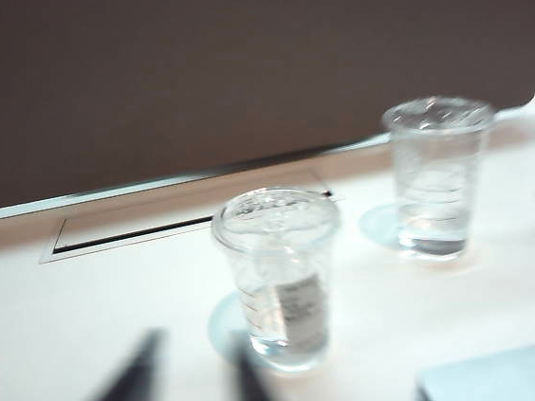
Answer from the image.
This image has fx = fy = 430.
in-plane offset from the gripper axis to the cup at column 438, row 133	Right: 18.0 cm; down: 7.2 cm.
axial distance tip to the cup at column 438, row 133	28.5 cm.
